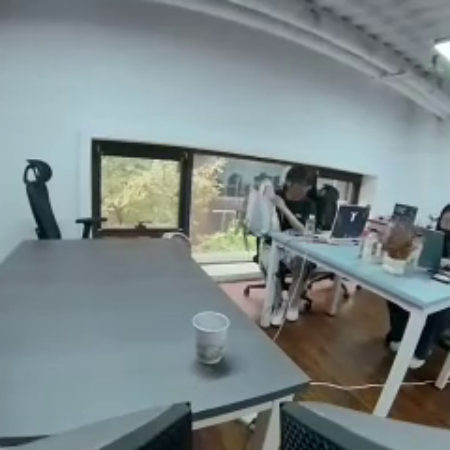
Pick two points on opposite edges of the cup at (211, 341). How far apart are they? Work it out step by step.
Actual size ≈ 10.2 cm
Opposite edges: (211, 312), (211, 362)
Apparent size = 362 - 312 = 50 px
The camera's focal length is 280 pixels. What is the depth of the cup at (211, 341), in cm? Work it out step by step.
Distance from the camera = focal length · actual size / apparent size = 280 · 10.2 / 50 = 57.1 cm
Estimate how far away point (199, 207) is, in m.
2.786
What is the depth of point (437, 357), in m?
1.830
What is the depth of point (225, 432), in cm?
116.3
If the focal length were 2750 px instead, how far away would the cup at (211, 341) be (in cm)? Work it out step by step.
Distance from the camera = focal length · actual size / apparent size = 2750 · 10.2 / 50 = 561.0 cm
